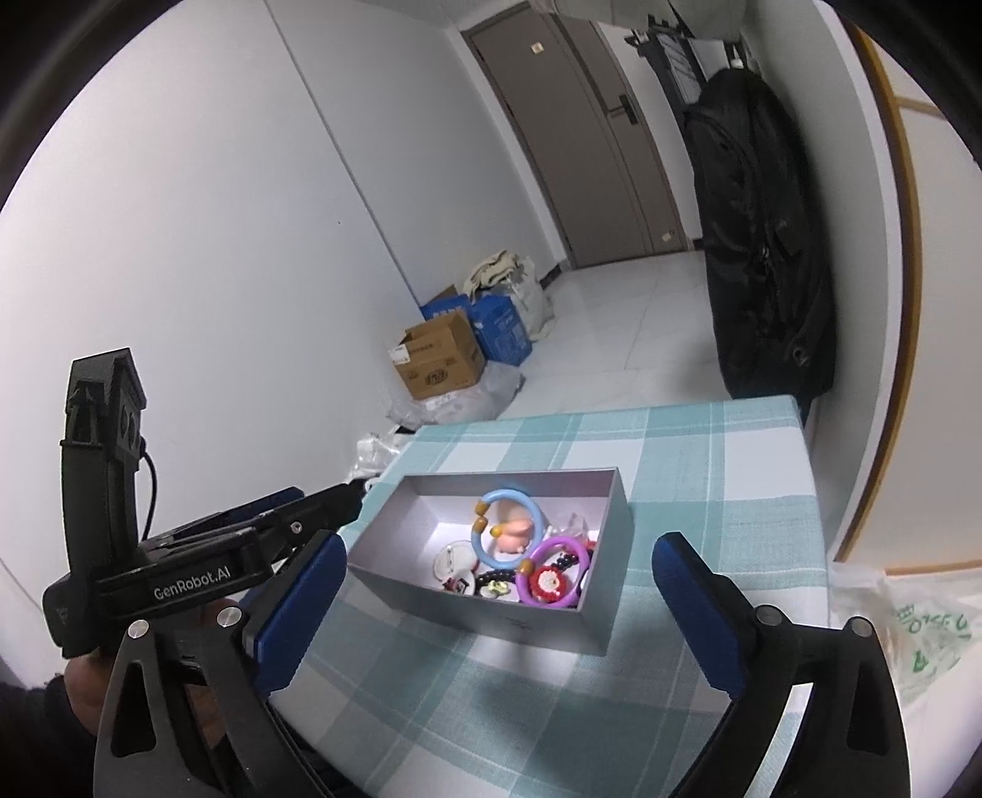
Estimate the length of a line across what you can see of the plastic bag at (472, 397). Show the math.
True span ≈ 46.0 cm
Endpoints: (404, 426), (522, 377)
Span in pixels = √((522 − 404)² + (426 − 377)²) = 128 px
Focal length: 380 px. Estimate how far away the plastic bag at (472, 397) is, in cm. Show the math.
Distance = focal length × true span / span in pixels = 380 × 46.0 / 128 = 136.6 cm
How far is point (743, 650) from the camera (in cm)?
5.3
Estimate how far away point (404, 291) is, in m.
1.405
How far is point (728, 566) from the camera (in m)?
0.192
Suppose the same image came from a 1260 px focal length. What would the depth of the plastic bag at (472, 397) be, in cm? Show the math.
Distance = focal length × true span / span in pixels = 1260 × 46.0 / 128 = 452.8 cm
